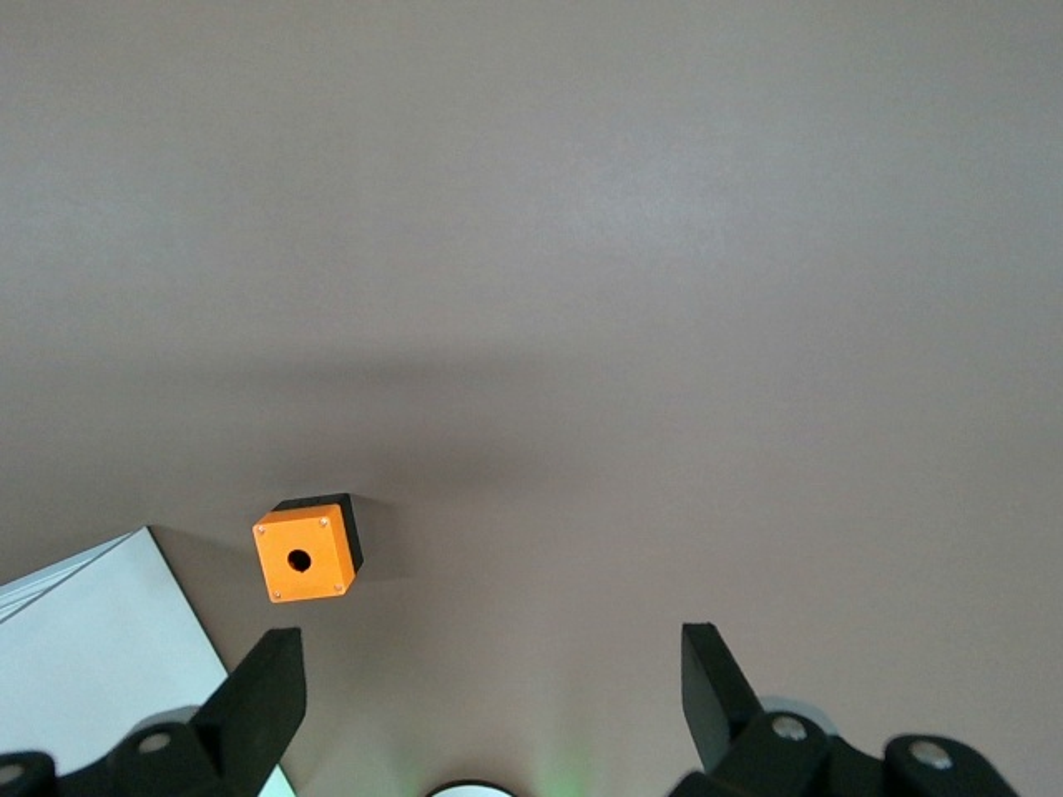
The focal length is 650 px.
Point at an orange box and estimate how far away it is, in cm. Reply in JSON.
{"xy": [308, 547], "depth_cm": 58.0}
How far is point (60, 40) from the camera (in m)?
0.550
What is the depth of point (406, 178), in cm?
56.9
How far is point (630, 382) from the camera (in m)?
0.605
